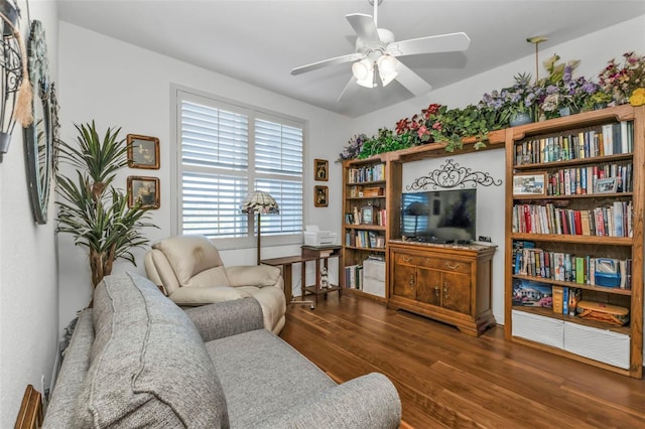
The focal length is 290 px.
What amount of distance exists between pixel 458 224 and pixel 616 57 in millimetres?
1872

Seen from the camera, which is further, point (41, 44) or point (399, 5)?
point (399, 5)

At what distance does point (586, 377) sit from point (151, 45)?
463cm

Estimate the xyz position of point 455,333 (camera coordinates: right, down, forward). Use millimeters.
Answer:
(1318, 1188, 2848)

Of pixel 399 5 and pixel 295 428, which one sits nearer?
pixel 295 428

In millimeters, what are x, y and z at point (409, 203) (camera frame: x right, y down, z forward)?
(1076, -131, 3535)

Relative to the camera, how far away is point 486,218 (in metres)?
3.21

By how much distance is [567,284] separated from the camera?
2.44 meters

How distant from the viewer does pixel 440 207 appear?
3.23 m

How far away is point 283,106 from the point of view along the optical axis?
12.8 ft

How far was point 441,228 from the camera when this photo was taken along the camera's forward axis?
323 cm

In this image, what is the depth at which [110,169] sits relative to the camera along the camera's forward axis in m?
2.25

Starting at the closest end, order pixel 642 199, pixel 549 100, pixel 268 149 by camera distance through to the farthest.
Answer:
1. pixel 642 199
2. pixel 549 100
3. pixel 268 149

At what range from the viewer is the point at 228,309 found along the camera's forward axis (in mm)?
1804

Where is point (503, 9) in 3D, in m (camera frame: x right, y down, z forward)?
(1.39, -1.57, 2.20)

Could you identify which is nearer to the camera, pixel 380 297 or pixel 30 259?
pixel 30 259

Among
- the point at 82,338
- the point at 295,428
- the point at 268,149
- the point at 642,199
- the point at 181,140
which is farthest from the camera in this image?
the point at 268,149

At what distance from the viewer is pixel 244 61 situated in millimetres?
3016

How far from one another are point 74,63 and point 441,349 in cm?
406

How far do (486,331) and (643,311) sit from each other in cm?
116

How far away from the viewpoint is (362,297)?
4.02 m

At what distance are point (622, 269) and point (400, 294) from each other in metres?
1.93

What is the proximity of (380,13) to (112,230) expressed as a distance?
2642 mm
